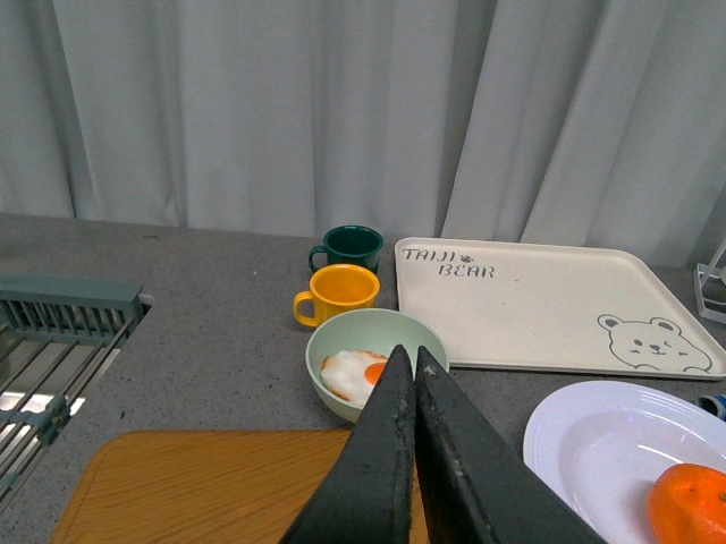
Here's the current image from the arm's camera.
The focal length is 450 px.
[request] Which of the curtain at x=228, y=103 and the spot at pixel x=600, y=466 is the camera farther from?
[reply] The curtain at x=228, y=103.
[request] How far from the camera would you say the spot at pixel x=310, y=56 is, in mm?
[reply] 569 millimeters.
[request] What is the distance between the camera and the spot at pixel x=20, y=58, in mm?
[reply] 593 millimeters.
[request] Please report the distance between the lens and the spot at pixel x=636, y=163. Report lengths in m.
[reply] 0.625 meters.
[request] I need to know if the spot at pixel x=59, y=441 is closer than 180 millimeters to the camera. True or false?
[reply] False.
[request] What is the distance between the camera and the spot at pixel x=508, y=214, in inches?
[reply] 27.1 inches.
